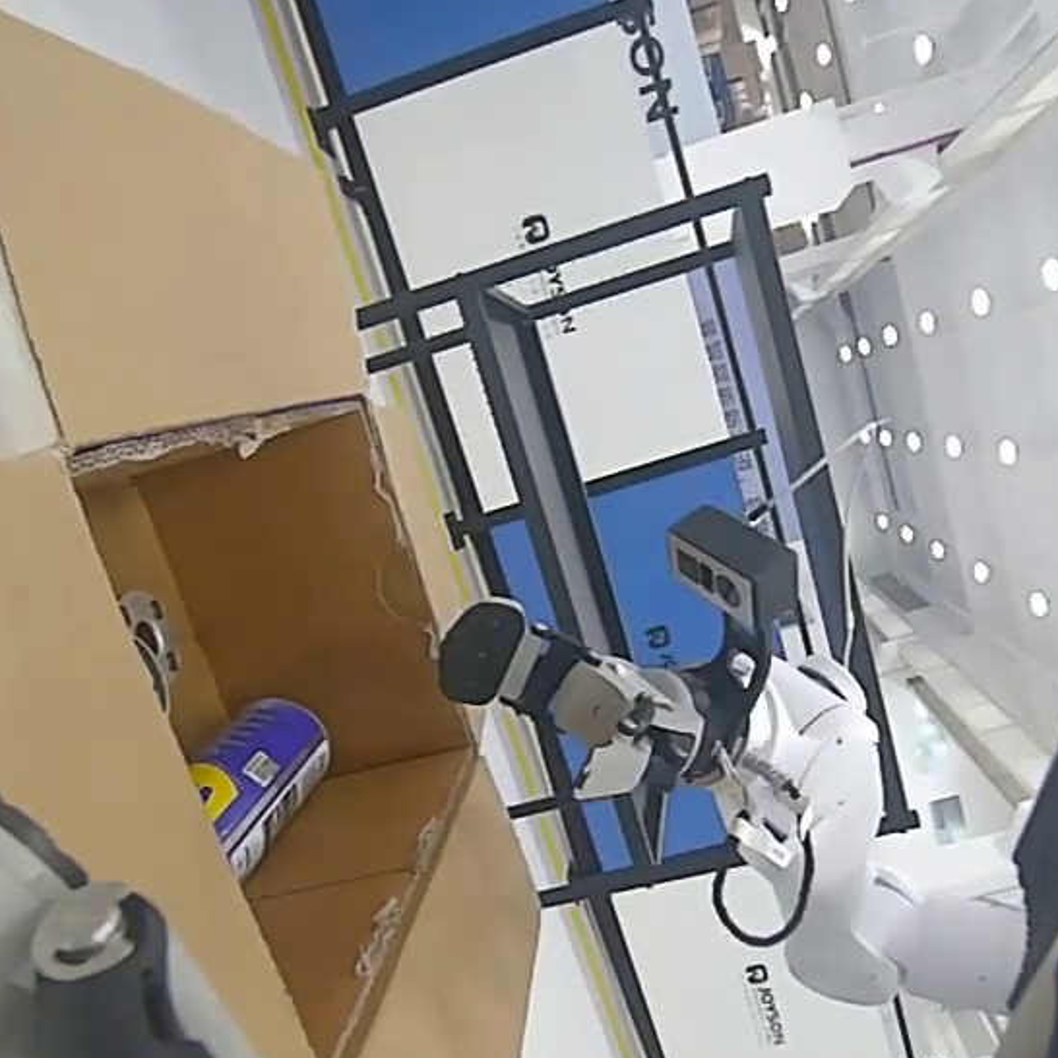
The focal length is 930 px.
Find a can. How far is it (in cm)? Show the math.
Location: (262, 776)
Endpoints: (207, 745), (296, 811)
Apparent size = sqrt((296 - 207)^2 + (811 - 745)^2) = 111 px
Actual size: about 6.1 cm
Depth = focal length * actual size / apparent size = 930 * 6.1 / 111 = 51.1 cm
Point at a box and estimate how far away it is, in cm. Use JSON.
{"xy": [20, 595], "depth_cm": 22.5}
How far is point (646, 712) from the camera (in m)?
0.47
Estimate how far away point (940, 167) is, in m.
4.92
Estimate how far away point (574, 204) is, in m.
3.05
